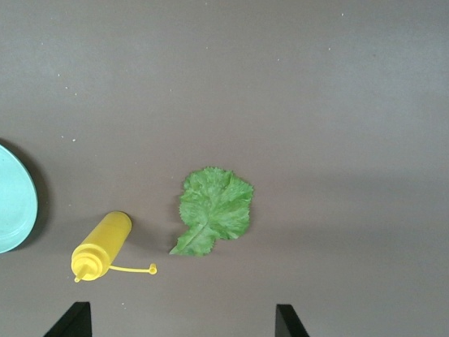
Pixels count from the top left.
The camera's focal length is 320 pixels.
[request] The yellow squeeze bottle is the target. Which way does the green lettuce leaf have to move in the image to reach it, right or left?
[reply] Left
[request] Which vertical direction in the frame gets the green lettuce leaf over to the yellow squeeze bottle?
[reply] Down
[request] Is 26 cm of forward travel too little to carry the fingertips to the point where they line up with the green lettuce leaf?
[reply] Yes
